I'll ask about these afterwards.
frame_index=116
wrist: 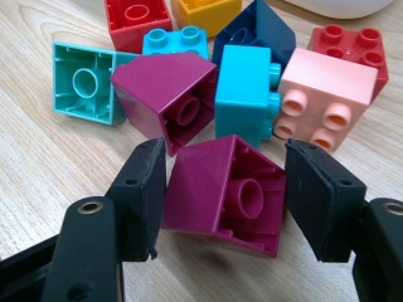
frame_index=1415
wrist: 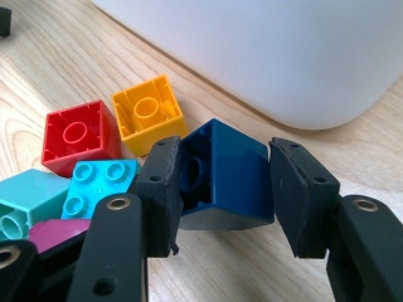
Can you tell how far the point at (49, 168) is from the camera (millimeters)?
about 135 mm
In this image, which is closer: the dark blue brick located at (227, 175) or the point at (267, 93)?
the dark blue brick located at (227, 175)
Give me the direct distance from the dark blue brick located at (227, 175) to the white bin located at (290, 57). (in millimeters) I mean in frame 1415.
about 47 mm
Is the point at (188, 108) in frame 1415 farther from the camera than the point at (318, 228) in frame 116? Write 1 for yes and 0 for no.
1
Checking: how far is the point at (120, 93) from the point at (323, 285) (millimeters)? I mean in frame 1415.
about 130 mm
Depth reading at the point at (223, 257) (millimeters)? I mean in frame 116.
about 102 mm
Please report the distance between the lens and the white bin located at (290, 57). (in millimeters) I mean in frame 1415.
about 96 mm
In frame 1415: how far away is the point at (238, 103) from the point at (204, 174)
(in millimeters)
about 74 mm
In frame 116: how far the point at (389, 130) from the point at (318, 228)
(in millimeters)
about 80 mm
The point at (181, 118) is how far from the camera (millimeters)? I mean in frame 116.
about 115 mm
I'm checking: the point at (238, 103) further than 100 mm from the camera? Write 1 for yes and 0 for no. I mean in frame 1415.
1
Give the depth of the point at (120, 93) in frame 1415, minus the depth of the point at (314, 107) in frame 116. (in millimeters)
41 mm
